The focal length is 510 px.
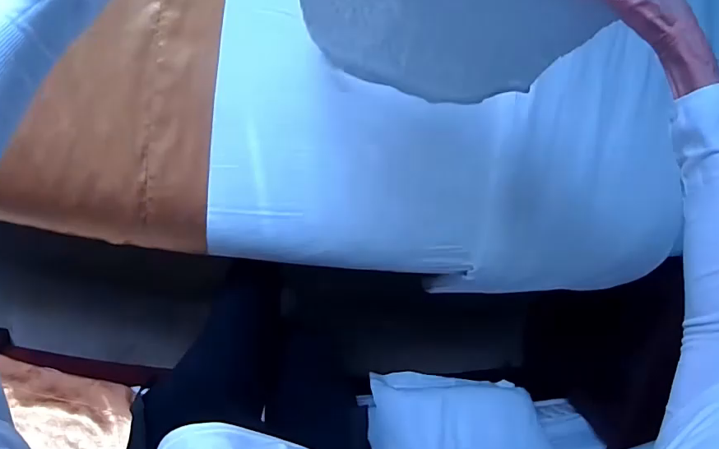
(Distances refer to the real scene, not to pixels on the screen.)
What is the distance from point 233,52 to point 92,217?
0.306m

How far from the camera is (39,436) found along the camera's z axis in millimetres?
802

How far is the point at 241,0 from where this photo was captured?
1.857 feet

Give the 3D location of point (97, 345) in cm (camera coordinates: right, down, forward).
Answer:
(-61.6, 31.1, 107.7)

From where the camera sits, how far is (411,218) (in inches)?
28.67

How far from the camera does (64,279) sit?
104.5 cm

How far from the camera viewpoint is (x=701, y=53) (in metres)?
0.266

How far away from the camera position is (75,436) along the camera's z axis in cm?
82.3

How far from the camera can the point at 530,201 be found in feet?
2.454

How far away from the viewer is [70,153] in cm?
59.2

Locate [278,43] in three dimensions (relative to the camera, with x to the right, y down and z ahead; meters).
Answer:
(-0.100, -0.219, 0.588)

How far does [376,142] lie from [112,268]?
70.0cm

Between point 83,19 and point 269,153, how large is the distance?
40.4 centimetres

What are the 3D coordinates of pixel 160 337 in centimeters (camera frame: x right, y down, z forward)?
(-43.2, 26.3, 104.7)

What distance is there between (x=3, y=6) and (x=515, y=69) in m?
0.487

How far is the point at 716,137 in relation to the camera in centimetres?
27.1
